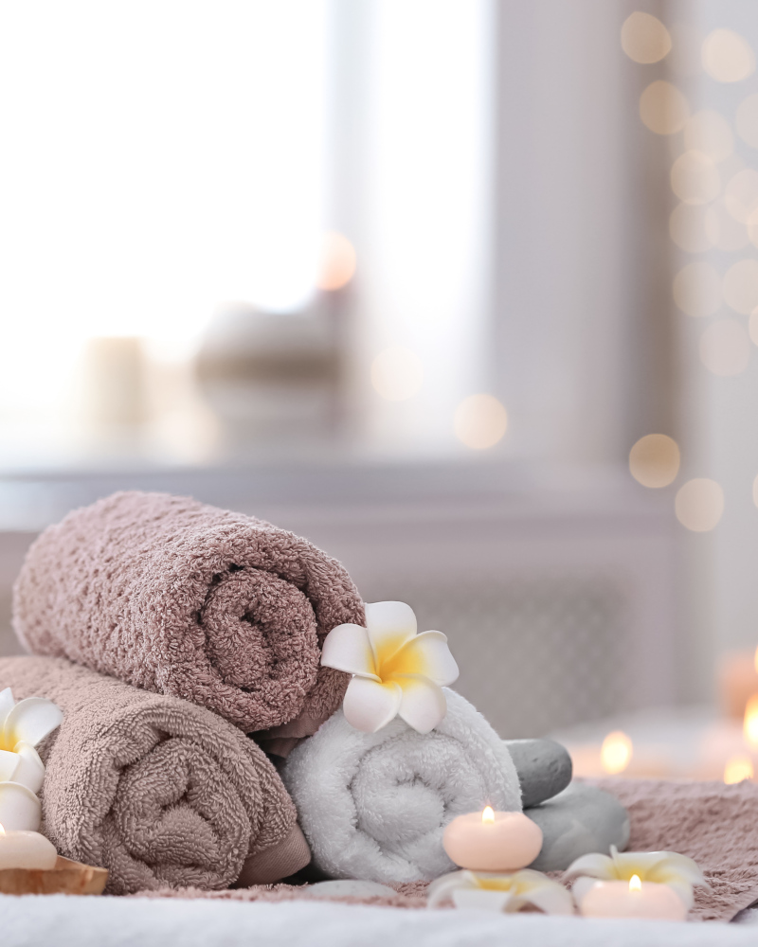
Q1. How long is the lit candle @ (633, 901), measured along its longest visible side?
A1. roughly 41 mm

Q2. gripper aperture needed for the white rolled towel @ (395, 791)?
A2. roughly 97 mm

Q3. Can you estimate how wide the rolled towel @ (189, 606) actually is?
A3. roughly 84 mm

